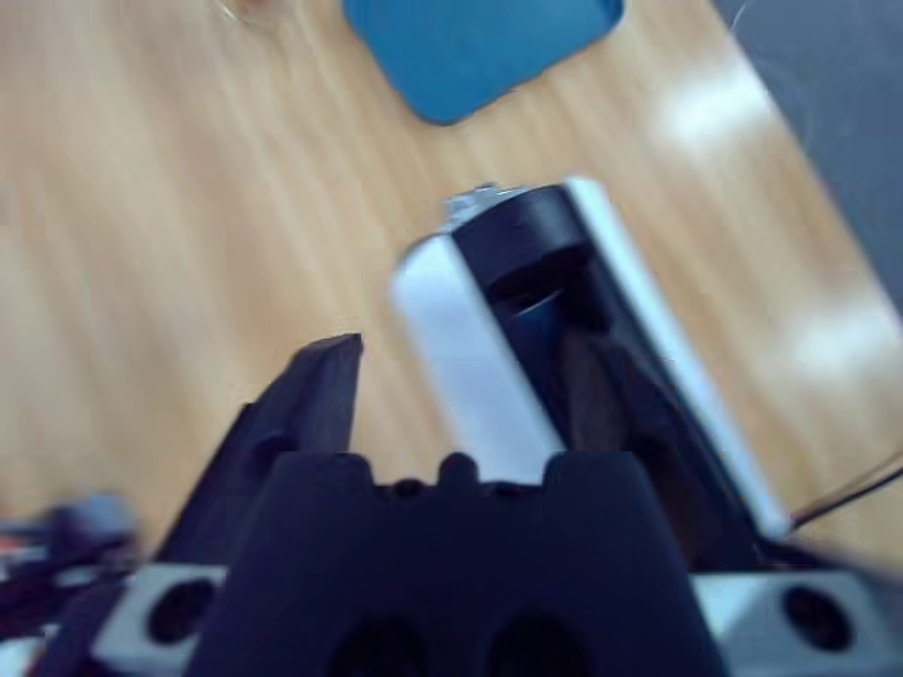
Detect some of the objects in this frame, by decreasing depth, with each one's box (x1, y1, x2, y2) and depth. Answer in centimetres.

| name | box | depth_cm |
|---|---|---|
| blue plastic tray | [344, 0, 624, 124] | 38.5 |
| black and white device | [37, 179, 903, 677] | 5.2 |

